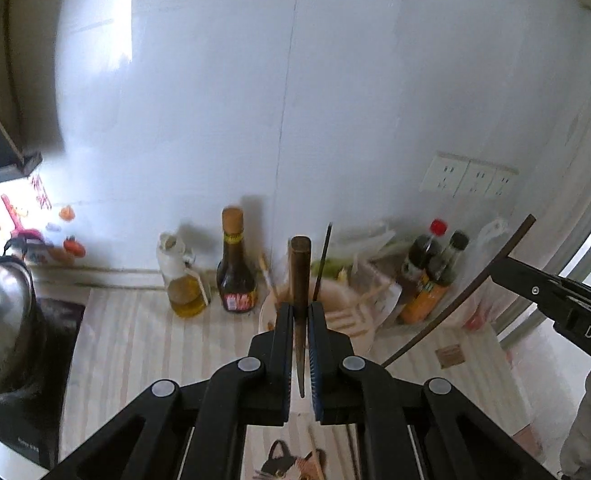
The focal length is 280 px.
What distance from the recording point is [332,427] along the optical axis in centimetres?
39.1

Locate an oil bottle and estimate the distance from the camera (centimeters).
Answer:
[186, 287], 46.3 centimeters

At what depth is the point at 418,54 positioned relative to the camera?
292 mm

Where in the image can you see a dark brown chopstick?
(300, 264)

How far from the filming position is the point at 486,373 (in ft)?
1.528

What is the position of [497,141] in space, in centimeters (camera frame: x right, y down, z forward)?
(38.6, -18.6, 39.9)

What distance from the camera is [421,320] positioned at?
52.6cm

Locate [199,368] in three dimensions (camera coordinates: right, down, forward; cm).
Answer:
(-17.5, 23.4, 44.2)

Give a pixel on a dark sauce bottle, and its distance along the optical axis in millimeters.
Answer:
(235, 273), 462 millimeters

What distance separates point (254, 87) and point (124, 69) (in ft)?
0.596

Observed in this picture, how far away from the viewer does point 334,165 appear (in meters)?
0.416

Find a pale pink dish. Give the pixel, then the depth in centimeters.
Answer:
(355, 324), 33.0 centimeters

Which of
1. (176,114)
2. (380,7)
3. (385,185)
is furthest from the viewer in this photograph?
(385,185)

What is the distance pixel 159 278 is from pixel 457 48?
69.1cm

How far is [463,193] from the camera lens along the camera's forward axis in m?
0.479

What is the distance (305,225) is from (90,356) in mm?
509

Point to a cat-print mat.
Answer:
(281, 477)

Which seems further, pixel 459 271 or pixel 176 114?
pixel 459 271

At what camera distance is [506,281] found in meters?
0.139

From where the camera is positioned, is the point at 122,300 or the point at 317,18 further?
the point at 122,300

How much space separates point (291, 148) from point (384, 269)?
30.5 centimetres

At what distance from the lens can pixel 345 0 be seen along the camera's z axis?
0.238m
